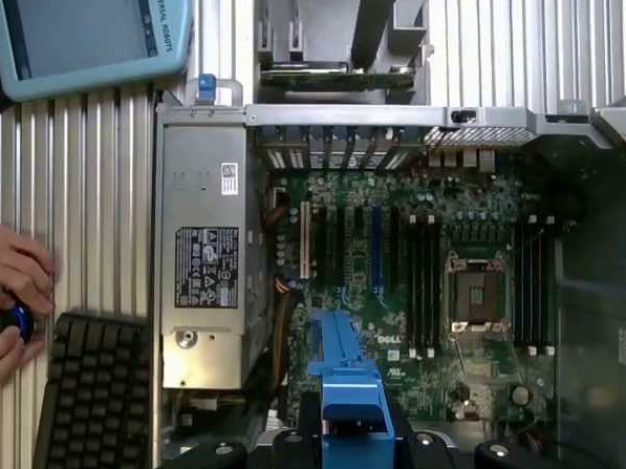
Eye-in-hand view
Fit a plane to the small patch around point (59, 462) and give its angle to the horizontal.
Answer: 2°.
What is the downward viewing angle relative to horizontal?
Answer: 88°.
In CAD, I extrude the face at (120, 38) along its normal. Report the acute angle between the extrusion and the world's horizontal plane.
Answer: 89°.
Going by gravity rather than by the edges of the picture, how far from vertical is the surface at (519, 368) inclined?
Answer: 88°.
